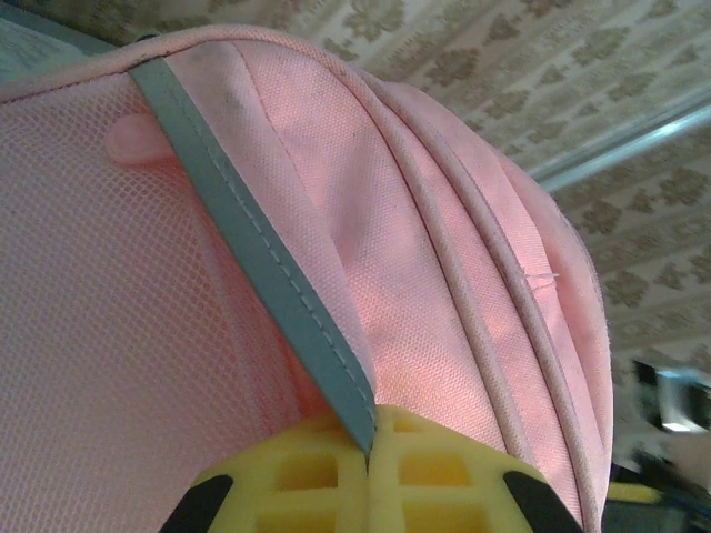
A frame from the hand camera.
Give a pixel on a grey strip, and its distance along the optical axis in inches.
(250, 239), 3.2 inches

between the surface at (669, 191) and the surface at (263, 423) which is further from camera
the surface at (669, 191)

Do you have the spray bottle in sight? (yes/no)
no

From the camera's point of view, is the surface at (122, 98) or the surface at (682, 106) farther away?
the surface at (682, 106)

